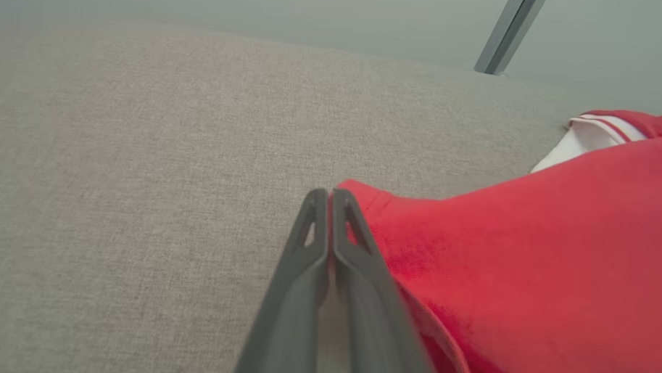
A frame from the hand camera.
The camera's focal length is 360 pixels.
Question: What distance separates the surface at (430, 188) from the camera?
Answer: Looks like 22.0 cm.

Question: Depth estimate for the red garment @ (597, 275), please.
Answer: The camera is 15.2 cm from the red garment @ (597, 275).

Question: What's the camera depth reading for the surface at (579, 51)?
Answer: About 65.5 cm.

